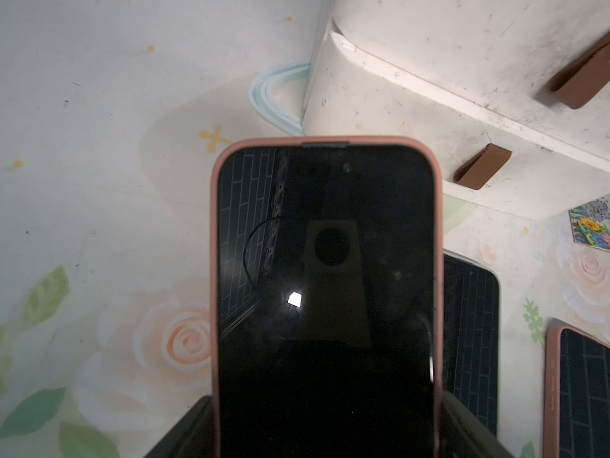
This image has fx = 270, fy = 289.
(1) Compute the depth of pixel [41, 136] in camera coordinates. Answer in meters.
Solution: 0.183 meters, roughly.
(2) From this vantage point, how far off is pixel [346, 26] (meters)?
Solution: It's about 0.152 meters away.
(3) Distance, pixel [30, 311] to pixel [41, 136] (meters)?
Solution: It's about 0.100 meters.
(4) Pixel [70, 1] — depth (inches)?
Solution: That's 8.6 inches.
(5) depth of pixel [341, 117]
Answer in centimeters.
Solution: Close to 19.1 centimeters.
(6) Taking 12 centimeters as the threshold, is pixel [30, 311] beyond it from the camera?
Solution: yep
